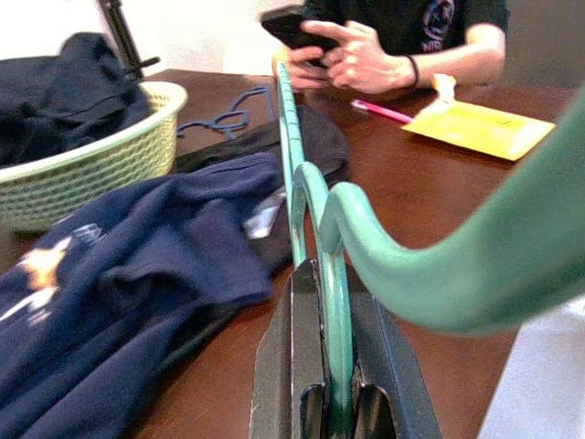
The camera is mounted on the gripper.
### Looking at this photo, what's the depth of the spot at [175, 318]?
~228 millimeters

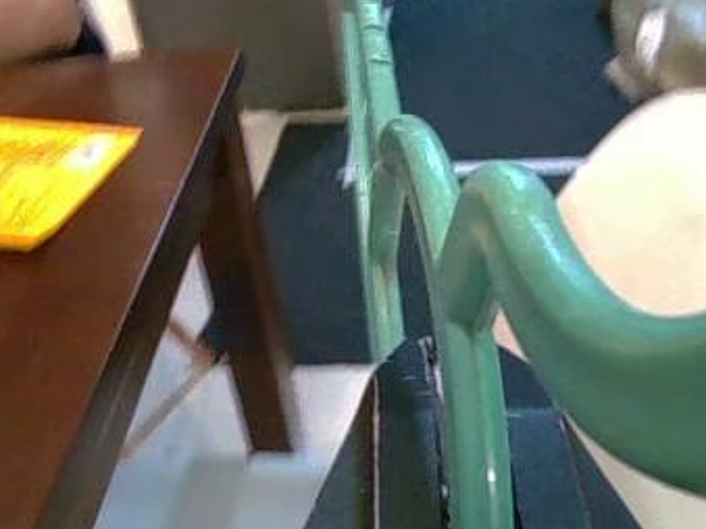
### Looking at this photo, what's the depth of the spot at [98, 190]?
~450 millimeters

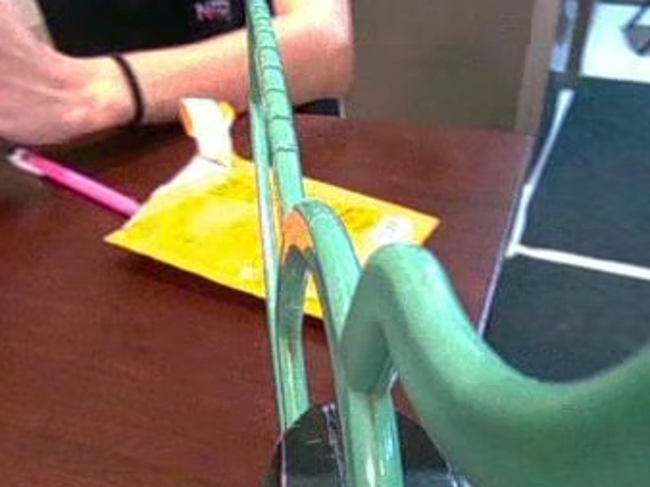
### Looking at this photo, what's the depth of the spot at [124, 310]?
~375 millimeters

